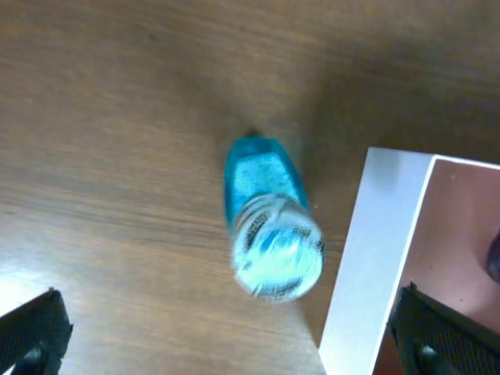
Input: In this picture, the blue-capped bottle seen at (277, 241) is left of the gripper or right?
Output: Right
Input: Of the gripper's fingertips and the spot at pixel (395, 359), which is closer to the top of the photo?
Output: The gripper's fingertips
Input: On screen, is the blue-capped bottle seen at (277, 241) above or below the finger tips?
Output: Above
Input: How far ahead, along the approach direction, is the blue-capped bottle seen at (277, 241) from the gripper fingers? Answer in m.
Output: 0.059 m
